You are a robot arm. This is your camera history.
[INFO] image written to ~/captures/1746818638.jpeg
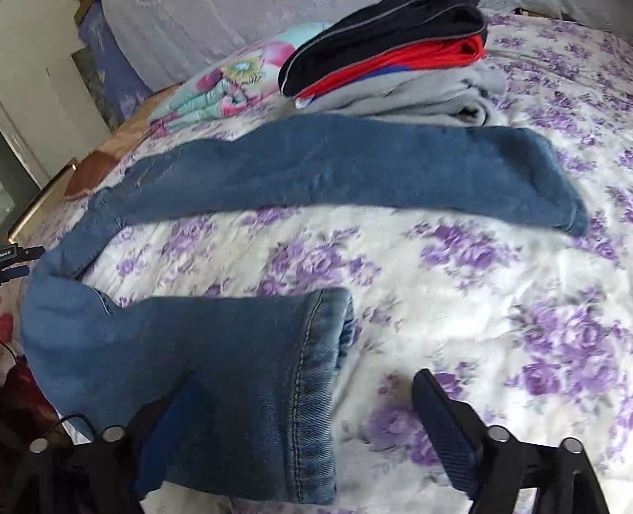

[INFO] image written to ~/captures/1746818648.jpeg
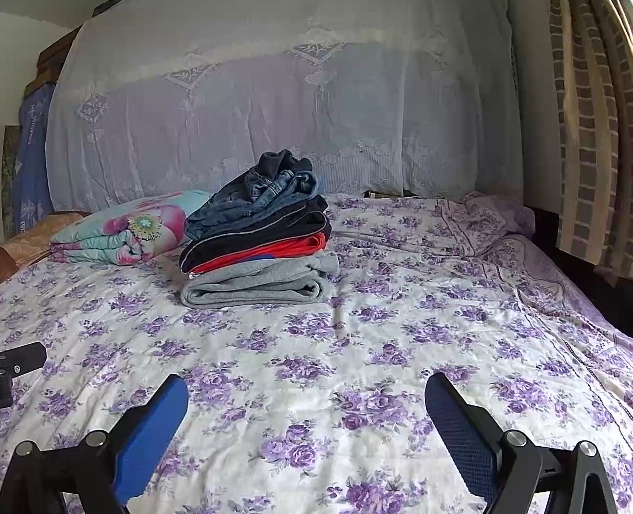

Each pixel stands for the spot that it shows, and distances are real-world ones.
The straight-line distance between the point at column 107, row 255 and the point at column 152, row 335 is 40 cm.
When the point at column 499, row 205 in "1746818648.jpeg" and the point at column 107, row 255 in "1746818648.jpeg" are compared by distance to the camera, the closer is the point at column 107, row 255 in "1746818648.jpeg".
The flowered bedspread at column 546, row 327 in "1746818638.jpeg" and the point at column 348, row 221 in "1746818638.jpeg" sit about 15 cm from each other.
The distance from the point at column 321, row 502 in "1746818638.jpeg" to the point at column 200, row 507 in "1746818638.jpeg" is 7 cm.
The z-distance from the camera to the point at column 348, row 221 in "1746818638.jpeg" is 21 cm.
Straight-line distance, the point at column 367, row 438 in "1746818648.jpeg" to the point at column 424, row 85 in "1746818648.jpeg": 96 cm.
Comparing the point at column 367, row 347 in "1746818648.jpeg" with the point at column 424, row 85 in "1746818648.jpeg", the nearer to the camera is the point at column 367, row 347 in "1746818648.jpeg".
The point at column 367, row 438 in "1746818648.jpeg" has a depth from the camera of 20 cm.
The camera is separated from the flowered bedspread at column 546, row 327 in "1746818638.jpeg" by 11 cm.
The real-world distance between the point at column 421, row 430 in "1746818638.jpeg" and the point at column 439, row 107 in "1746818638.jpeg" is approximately 28 cm.
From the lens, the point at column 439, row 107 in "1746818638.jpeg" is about 26 cm away.
